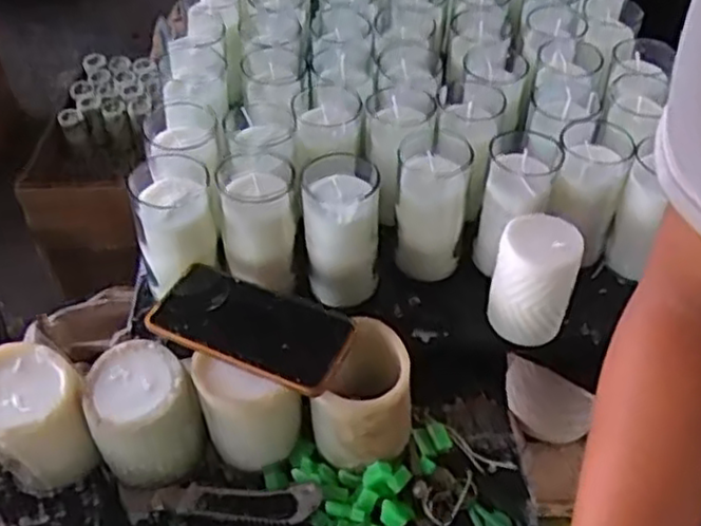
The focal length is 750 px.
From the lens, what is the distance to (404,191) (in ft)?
2.204

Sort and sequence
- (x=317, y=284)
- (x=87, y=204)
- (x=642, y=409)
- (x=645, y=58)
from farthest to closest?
(x=87, y=204) > (x=645, y=58) > (x=317, y=284) > (x=642, y=409)

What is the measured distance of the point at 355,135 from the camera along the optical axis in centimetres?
70.3

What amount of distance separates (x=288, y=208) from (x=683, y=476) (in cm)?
35.7

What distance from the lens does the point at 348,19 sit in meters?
0.824

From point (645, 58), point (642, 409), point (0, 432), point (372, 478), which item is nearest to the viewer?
point (642, 409)

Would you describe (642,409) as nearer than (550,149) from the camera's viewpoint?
Yes

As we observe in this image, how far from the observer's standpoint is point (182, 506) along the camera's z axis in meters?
0.627

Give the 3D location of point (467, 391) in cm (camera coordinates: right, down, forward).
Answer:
(11.1, 12.2, 71.4)

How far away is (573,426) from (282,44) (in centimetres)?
60.9

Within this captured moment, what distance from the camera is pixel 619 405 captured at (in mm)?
437

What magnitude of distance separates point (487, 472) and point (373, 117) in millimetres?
349

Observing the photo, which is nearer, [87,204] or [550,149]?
[550,149]

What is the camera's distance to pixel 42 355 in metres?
0.599

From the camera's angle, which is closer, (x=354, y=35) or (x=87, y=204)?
(x=354, y=35)

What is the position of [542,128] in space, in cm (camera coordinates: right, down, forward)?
(18.2, -12.8, 71.1)

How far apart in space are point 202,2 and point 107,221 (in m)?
0.635

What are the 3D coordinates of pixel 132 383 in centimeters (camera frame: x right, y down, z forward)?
(-16.8, 9.3, 58.7)

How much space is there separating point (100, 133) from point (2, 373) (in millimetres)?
1002

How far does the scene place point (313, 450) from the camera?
66.9cm

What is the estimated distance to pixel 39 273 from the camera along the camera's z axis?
163.9 centimetres

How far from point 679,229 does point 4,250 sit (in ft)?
4.903

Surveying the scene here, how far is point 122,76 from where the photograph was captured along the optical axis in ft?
5.019
